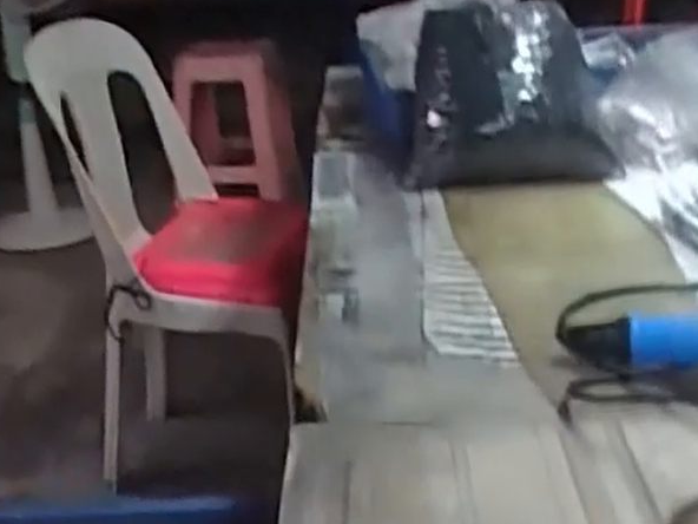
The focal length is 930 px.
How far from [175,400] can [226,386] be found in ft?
0.42

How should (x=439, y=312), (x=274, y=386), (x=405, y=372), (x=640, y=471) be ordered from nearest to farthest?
1. (x=640, y=471)
2. (x=405, y=372)
3. (x=439, y=312)
4. (x=274, y=386)

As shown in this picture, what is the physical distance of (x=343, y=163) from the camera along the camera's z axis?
1252 mm

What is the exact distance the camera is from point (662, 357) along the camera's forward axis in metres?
0.68

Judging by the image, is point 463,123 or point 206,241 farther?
point 206,241

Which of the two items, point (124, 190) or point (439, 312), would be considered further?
point (124, 190)

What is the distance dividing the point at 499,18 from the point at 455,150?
6.50 inches

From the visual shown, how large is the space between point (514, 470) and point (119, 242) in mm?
995

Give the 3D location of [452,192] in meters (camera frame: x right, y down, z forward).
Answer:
(0.122, -0.081, 1.105)

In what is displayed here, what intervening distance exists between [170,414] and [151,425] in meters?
0.05

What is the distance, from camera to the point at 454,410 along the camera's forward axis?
0.65 meters

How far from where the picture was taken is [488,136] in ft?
3.60

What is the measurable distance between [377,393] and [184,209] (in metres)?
1.20

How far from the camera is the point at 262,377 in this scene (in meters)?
2.00

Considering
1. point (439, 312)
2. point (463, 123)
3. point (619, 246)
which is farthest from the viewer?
point (463, 123)

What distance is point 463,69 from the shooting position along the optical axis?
111.3 cm

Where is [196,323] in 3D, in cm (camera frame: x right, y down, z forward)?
(-24.1, 9.8, 147.1)

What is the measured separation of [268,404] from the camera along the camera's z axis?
6.531ft

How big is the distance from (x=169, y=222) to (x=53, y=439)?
1.945 feet

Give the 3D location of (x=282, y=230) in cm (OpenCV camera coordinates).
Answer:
(-11.7, -5.5, 164.4)

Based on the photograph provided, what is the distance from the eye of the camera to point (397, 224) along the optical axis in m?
1.00

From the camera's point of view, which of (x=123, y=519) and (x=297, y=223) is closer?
(x=123, y=519)

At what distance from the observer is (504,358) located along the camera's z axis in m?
0.72
